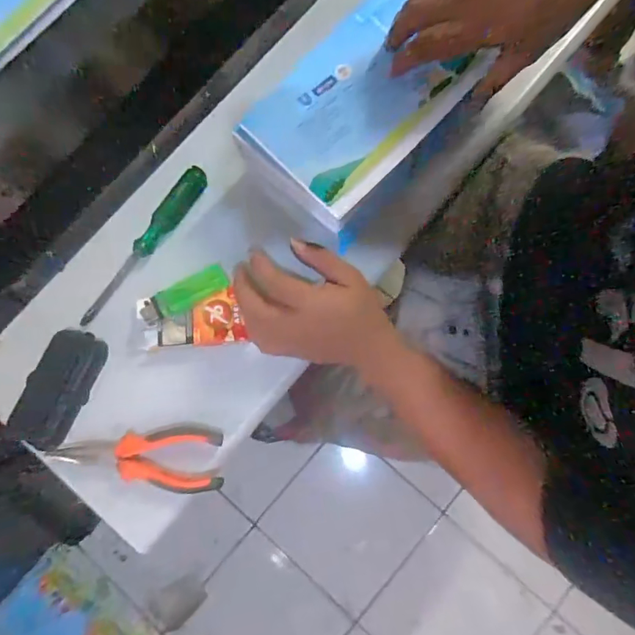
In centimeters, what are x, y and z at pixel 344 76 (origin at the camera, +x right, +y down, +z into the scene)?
(2.3, -20.8, 39.2)

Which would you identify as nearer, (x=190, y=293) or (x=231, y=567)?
(x=190, y=293)

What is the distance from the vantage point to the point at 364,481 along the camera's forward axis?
3.646ft

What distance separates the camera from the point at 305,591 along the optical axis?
103.3cm

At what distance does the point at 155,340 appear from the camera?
43.7 centimetres

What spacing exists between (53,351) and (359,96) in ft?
1.193

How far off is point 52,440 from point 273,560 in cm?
77.5

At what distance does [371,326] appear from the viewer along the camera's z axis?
0.409 m

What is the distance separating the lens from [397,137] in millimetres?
378

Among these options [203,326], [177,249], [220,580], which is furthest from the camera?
[220,580]

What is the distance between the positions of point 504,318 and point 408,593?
2.701 ft

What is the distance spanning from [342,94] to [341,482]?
3.067 ft

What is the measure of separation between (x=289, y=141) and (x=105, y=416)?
303mm

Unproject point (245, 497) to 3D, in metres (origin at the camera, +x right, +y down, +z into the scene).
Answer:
(-0.170, 0.425, 1.074)

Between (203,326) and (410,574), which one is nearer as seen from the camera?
(203,326)

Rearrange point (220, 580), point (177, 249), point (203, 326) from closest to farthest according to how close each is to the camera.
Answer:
point (203, 326), point (177, 249), point (220, 580)

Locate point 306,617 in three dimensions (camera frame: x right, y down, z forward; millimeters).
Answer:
(-25, 670, 1018)

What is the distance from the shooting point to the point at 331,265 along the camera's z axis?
0.396 m

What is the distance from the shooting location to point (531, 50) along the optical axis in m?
0.357

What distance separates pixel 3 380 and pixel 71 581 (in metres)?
0.827

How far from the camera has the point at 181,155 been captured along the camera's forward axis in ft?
1.559

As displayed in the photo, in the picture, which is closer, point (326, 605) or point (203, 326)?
point (203, 326)

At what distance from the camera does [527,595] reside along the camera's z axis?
41.72 inches
